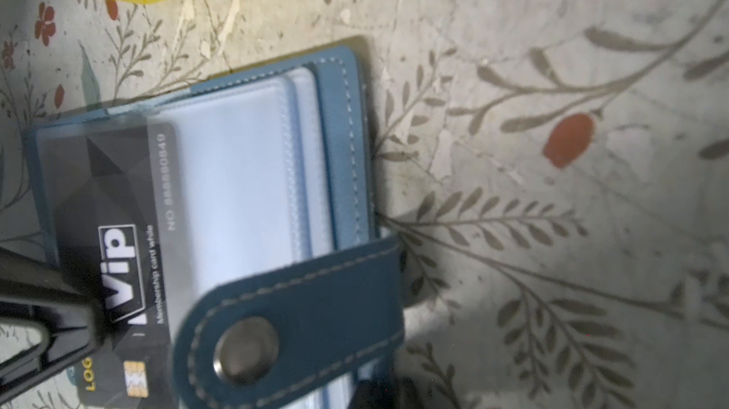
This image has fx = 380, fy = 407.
Which way in the image, up or down, should the robot move the black VIP credit card at (115, 263) to put it at the blue card holder at (339, 135)?
Options: up | down
up
Is the blue card holder at (339, 135) left or right of the fingertips from this viewpoint?
Options: right | left
left
In comparison with the blue card holder at (339, 135), is the black VIP credit card at (115, 263) positioned left or right in the photo?
Options: right | left
left
